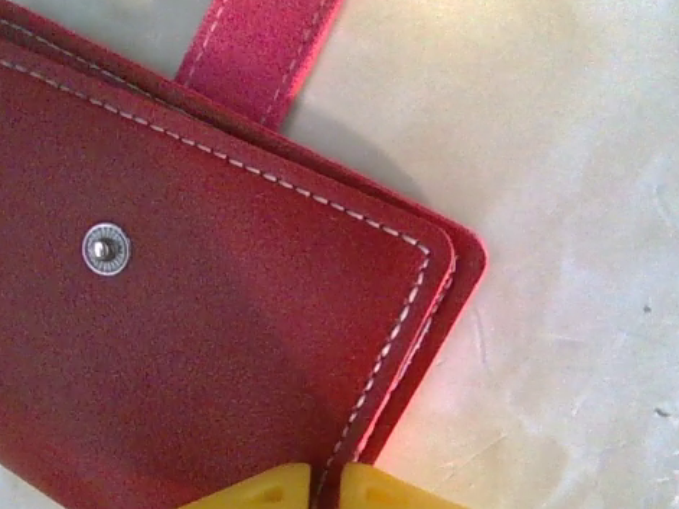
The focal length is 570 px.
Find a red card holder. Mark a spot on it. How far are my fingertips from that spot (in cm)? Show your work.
Where the fingertips would meet: pixel (324, 495), depth: about 9.4 cm
Red card holder: pixel (281, 306), depth: about 8.7 cm
Ahead = object depth - fingertip depth = 8.7 - 9.4 = -0.7 cm
Right of the fingertips: about -0.7 cm
Down from the fingertips: about -3.2 cm
Straight-line distance = sqrt(ahead^2 + right^2 + down^2) = sqrt((-0.7)^2 + (-0.7)^2 + (-3.2)^2) = 3.3 cm
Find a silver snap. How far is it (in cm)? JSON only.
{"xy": [105, 244], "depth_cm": 9.3}
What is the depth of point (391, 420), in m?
0.095
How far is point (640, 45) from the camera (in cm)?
8.3
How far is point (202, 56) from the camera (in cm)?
9.9
